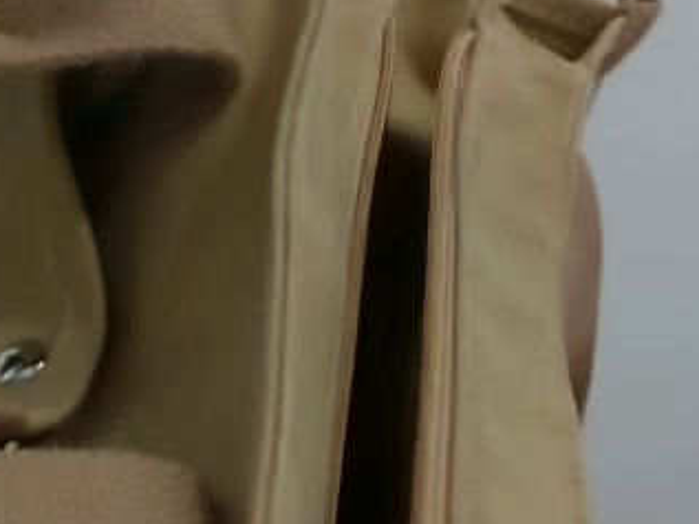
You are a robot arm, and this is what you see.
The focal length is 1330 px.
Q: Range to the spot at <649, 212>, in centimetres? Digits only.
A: 57.1
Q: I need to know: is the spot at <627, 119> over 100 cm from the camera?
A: no
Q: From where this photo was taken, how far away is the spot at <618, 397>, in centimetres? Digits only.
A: 55.6
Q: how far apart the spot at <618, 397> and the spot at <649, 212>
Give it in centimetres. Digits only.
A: 7.9
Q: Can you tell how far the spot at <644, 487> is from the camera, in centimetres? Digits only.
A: 53.9
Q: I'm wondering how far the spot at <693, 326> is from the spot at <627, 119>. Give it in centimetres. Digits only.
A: 9.9
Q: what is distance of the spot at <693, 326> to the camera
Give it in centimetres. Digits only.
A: 54.6
